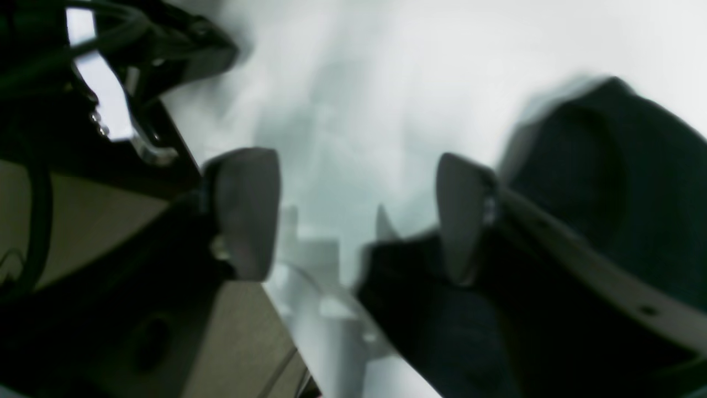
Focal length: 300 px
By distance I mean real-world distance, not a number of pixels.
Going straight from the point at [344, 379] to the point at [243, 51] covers 29.1 cm.
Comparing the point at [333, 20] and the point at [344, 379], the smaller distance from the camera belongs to the point at [344, 379].
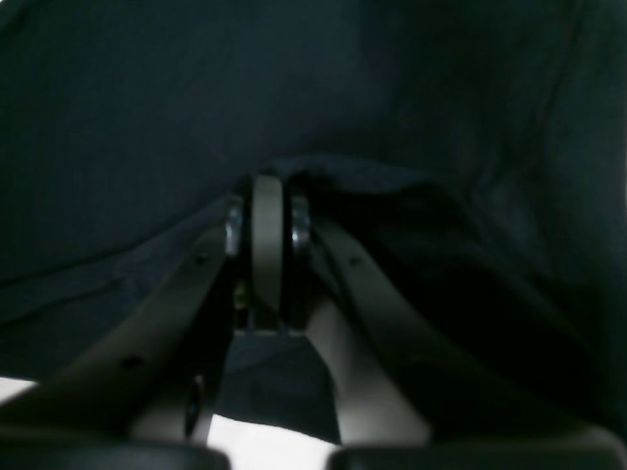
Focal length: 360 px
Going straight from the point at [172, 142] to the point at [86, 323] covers 13.8 cm.
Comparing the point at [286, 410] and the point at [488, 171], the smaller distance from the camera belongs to the point at [488, 171].
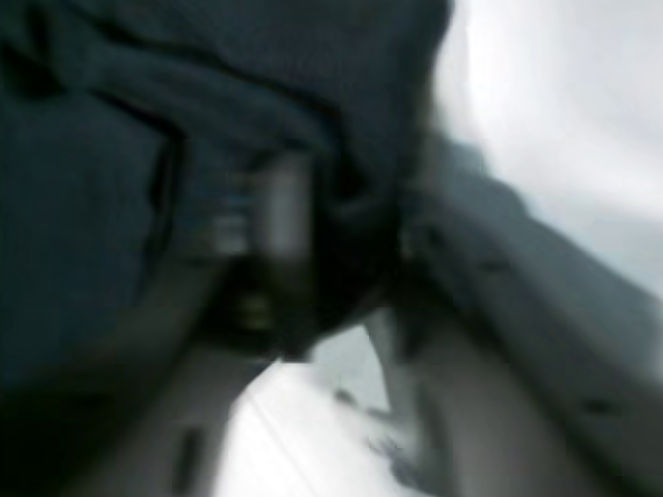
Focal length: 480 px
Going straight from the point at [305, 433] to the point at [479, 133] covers 10.2 cm.
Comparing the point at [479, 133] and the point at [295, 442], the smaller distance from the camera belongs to the point at [479, 133].
